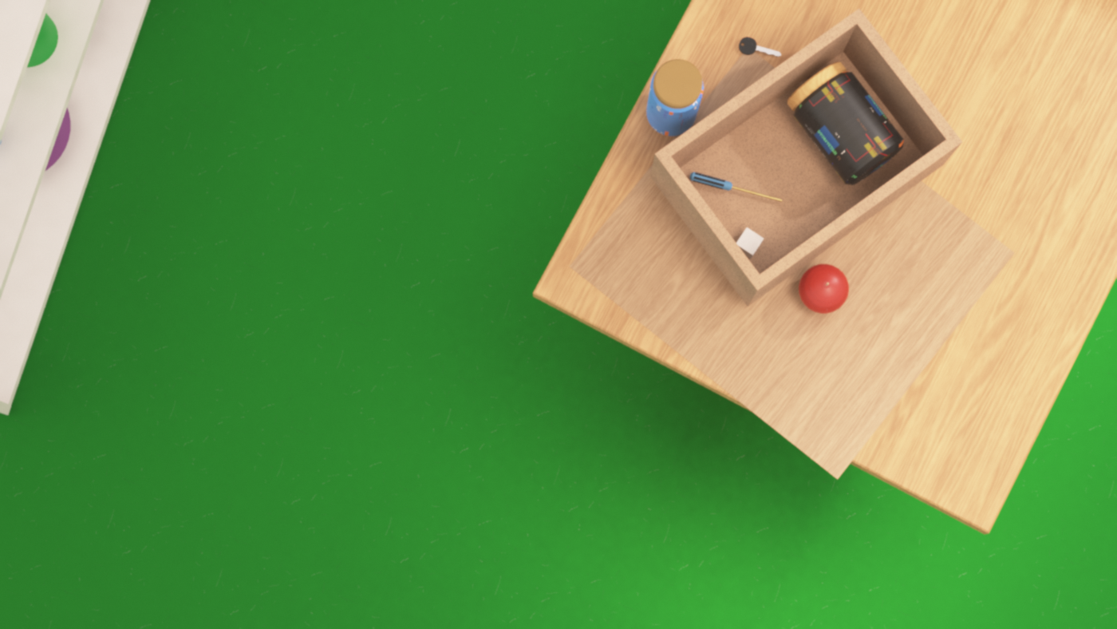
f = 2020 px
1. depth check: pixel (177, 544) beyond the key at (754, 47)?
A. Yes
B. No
A. Yes
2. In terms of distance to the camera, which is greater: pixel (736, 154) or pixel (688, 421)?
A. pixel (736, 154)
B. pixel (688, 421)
B. pixel (688, 421)
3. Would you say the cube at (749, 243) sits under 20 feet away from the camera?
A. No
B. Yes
B. Yes
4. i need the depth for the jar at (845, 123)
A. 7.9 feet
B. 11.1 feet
A. 7.9 feet
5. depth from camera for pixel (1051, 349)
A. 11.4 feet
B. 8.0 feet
B. 8.0 feet
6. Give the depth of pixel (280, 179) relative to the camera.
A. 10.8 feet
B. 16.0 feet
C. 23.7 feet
A. 10.8 feet
